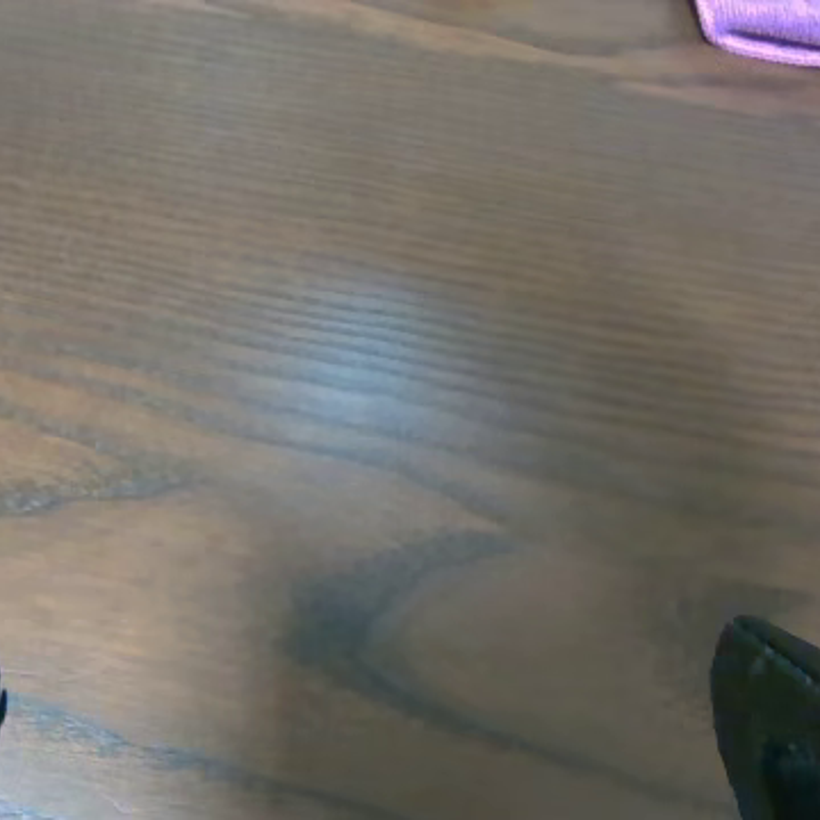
Operator: How far do the fingertips need to slide left or right to match up with the purple cloth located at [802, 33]?
Robot: 17.1 centimeters right
Operator: To point my fingers straight at the purple cloth, up or down in my image?
Robot: up
Operator: what is distance of the purple cloth to the camera
Robot: 27.6 centimeters
